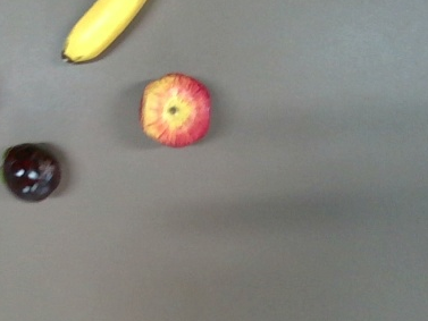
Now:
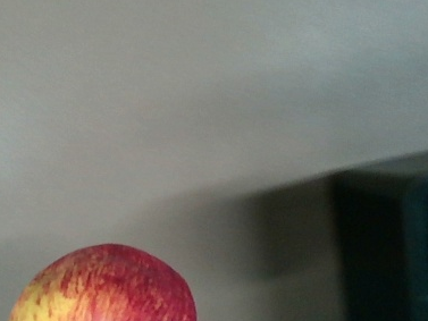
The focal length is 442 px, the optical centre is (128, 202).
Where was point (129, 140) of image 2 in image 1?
[281, 48]
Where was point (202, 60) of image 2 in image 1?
[340, 3]
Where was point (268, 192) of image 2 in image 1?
[361, 99]
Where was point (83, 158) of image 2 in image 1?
[248, 55]
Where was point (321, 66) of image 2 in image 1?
[416, 20]
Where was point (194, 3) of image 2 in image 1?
out of view
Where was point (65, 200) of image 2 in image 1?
[229, 81]
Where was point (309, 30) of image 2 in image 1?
out of view
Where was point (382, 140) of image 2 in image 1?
out of view
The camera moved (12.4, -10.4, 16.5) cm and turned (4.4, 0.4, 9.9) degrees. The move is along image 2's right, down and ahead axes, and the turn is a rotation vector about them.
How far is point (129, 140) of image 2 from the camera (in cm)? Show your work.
Match in image 1: (281, 48)
Lens distortion: small
Corrected for the turn = (281, 48) rotated by (-4.4, -0.4, -9.9) degrees = (249, 62)
Shift in x = 249 - 129 = 120 px
Pixels from centre = 249 - 128 = 121 px
Depth = (focal length · move right - pixels from centre · move ahead) / shift = (442 · 12.4 - 121 · 16.5) / 120 = (5480.8 - 1996.5) / 120 = 3484.3 / 120 = 29.0 cm
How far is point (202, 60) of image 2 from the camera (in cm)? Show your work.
Match in image 1: (340, 3)
Lens distortion: small
Corrected for the turn = (340, 3) rotated by (-4.4, -0.4, -9.9) degrees = (296, 11)
Shift in x = 296 - 202 = 94 px
Pixels from centre = 296 - 128 = 168 px
Depth = (focal length · move right - pixels from centre · move ahead) / shift = (442 · 12.4 - 168 · 16.5) / 94 = (5480.8 - 2772) / 94 = 2708.8 / 94 = 28.8 cm
